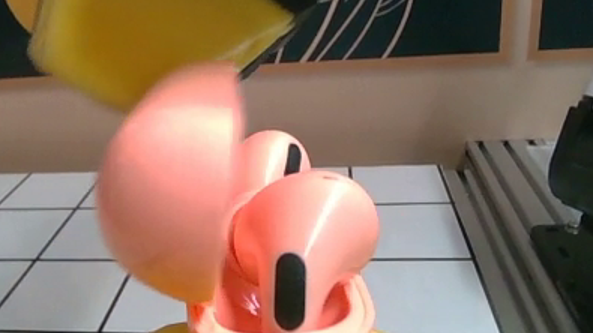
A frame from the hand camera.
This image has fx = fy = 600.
To pick up the pinkish-red curved earbud at (x=305, y=234), how wide is it across? Tell me briefly.
Something like 0.7 inches.
What's the range from the camera to the pinkish-red curved earbud at (x=305, y=234)? Answer in a sentence.
It's 2.5 inches away.
